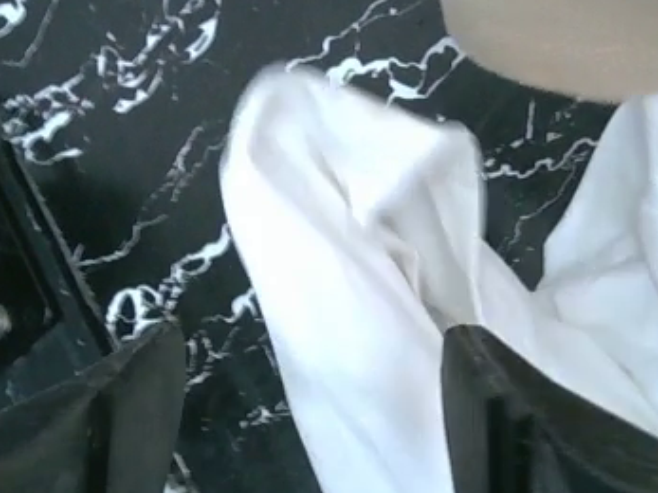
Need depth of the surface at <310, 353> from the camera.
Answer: around 20.7 cm
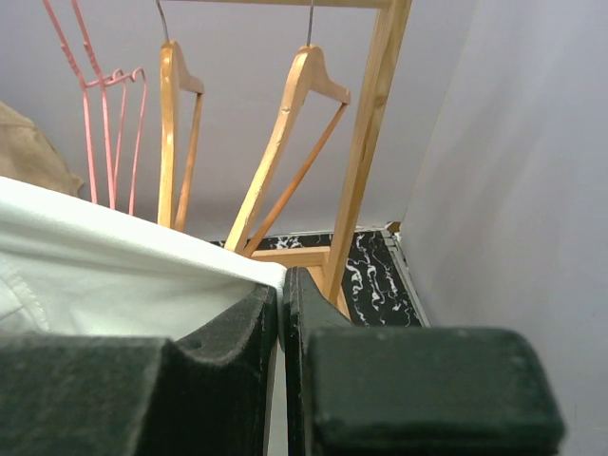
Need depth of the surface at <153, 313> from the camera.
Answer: around 15.4 cm
